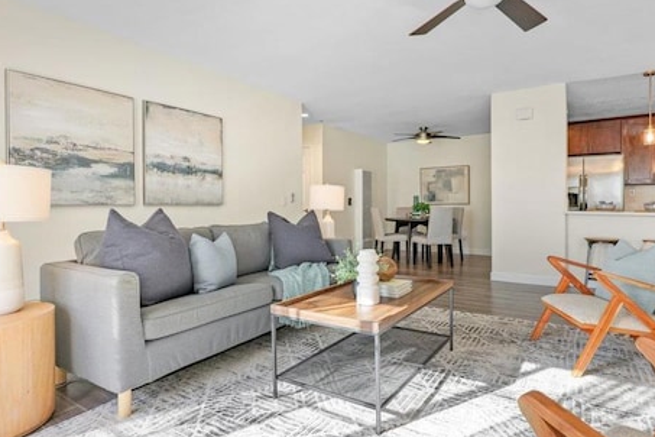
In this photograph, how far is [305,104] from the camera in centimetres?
539

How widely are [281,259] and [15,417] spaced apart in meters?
1.88

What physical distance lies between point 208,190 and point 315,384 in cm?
266

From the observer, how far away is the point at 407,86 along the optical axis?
4.49m

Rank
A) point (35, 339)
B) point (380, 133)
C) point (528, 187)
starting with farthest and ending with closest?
point (380, 133) → point (528, 187) → point (35, 339)

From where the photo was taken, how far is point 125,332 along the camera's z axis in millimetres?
1861

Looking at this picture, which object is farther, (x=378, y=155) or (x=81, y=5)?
(x=378, y=155)

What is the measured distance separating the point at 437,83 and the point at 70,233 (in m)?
3.93

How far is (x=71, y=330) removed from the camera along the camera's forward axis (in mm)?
2042

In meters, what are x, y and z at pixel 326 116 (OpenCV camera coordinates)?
(0.00, -1.66, 6.08)

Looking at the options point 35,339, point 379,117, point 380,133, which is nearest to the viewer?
point 35,339

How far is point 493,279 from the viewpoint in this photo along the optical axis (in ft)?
15.7

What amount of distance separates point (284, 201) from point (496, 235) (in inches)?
112

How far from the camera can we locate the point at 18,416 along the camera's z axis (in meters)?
1.73

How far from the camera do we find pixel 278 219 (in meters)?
3.40

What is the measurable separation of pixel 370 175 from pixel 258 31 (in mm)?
4886

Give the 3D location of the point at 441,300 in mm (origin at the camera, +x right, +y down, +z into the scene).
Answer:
(1167, 817, 3749)

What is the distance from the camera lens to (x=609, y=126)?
557 centimetres

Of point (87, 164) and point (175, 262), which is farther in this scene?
point (87, 164)

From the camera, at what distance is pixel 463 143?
7.45m

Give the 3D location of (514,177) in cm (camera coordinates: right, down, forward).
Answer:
(240, -53, 465)

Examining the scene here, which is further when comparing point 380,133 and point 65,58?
point 380,133

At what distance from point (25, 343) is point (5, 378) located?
5.5 inches
